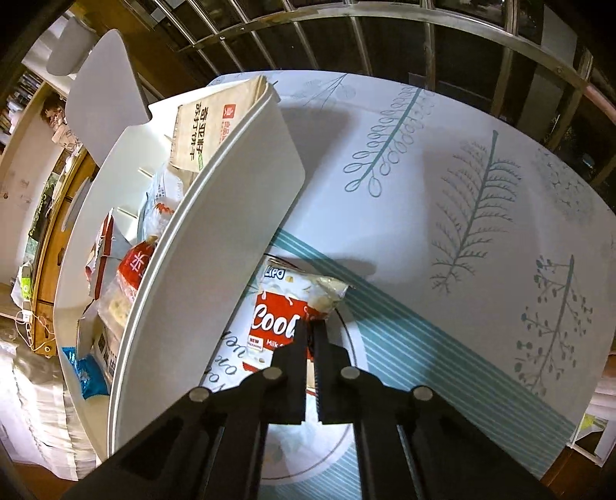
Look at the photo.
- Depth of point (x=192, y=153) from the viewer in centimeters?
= 15.8
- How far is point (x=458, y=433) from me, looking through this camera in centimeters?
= 4.8
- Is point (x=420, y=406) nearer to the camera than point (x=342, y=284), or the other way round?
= point (x=420, y=406)
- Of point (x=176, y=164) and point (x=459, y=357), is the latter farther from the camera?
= No
